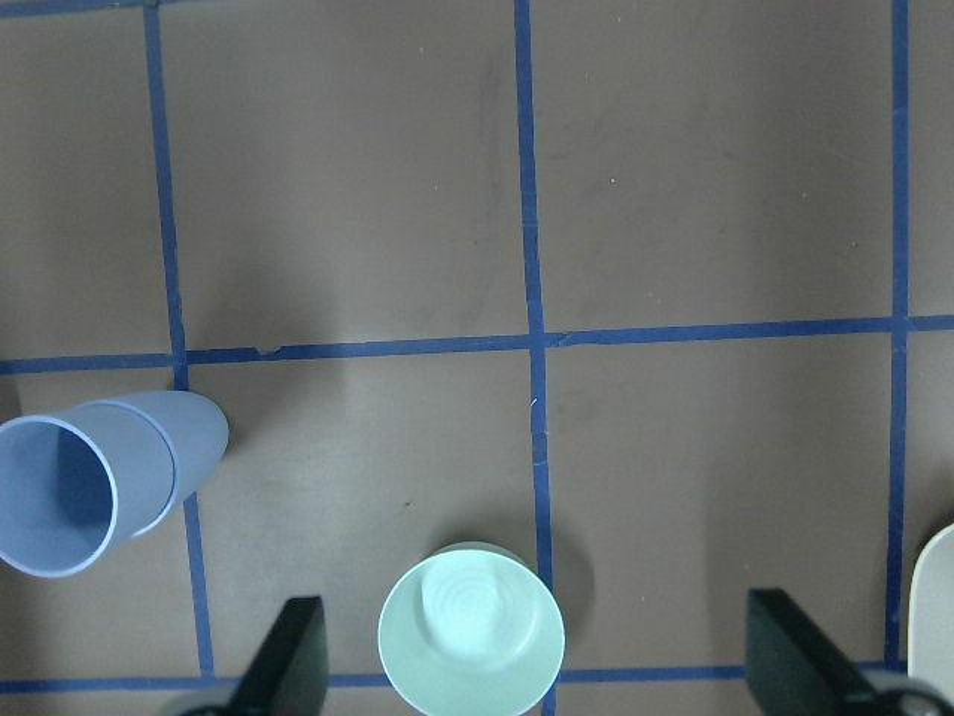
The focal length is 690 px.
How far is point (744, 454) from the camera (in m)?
0.465
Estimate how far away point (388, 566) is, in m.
0.485
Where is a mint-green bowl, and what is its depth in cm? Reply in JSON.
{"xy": [471, 637], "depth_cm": 48.7}
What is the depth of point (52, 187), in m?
0.466
